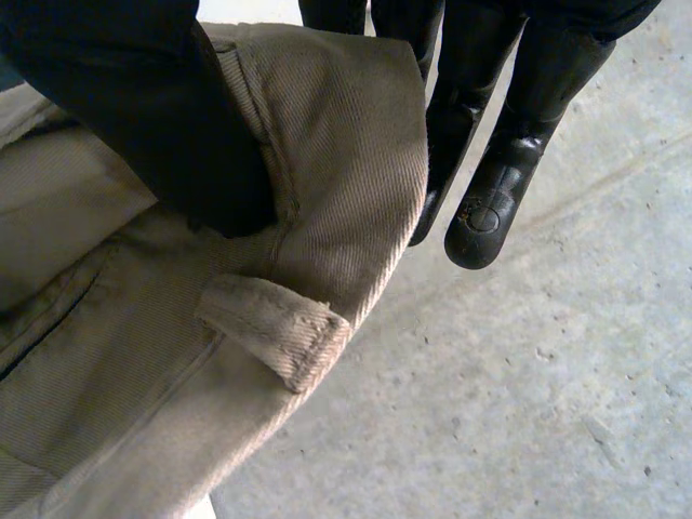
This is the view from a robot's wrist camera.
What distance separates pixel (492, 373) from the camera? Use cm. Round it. Approx. 64 cm.
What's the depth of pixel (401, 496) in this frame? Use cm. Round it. Approx. 62 cm.
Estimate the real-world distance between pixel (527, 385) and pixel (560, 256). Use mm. Approx. 209 mm.
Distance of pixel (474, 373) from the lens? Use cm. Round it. Approx. 65 cm.
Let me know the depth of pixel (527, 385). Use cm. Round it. Approx. 63 cm.
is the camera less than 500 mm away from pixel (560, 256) No.
